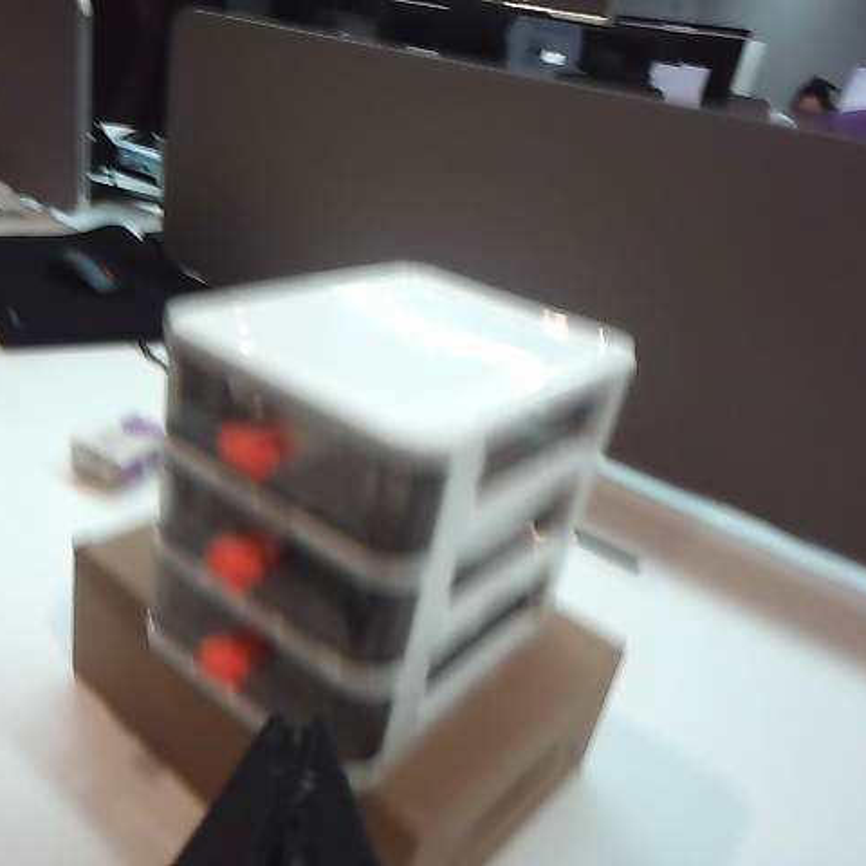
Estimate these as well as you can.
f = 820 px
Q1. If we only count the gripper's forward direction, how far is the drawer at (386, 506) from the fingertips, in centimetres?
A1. 14.7 centimetres

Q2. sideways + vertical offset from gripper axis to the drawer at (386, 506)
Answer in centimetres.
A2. right: 0.9 centimetres / down: 7.5 centimetres

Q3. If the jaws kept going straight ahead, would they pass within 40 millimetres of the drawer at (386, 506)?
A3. no

